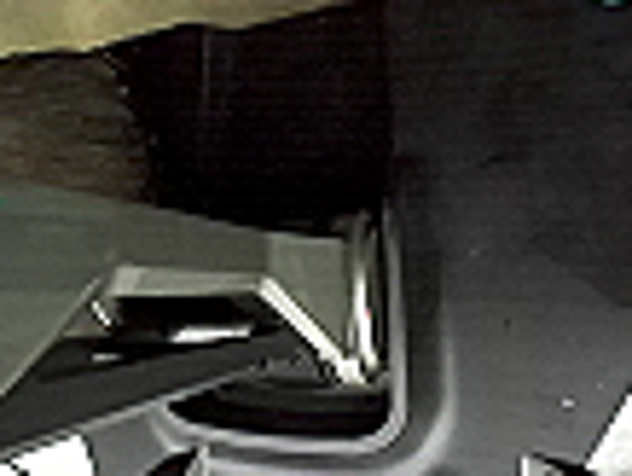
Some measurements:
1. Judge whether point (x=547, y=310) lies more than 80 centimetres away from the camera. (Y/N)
N
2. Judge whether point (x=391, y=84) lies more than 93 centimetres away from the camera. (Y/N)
N
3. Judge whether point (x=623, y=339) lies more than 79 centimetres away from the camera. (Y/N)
N
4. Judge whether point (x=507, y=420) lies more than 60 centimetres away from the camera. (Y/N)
N
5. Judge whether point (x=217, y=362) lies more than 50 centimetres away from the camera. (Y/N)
N
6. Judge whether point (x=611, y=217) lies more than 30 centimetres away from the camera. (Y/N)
Y
